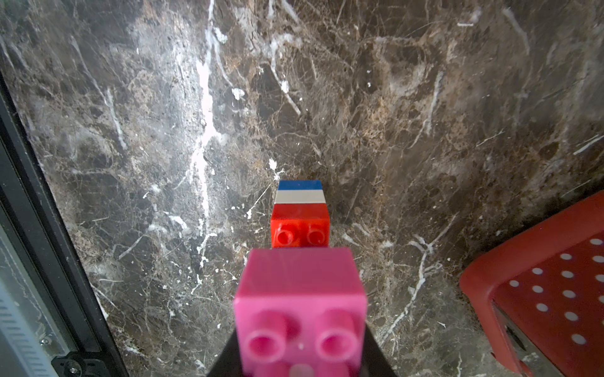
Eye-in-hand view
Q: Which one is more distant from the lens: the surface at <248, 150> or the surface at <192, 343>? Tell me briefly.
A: The surface at <192, 343>, I'd say.
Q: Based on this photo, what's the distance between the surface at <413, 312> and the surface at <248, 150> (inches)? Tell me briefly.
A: Somewhere around 11 inches.
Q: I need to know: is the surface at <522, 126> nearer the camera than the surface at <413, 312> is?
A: Yes.
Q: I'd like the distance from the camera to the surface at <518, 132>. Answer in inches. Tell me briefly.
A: 8 inches.
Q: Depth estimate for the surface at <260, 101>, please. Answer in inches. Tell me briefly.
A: Somewhere near 7 inches.
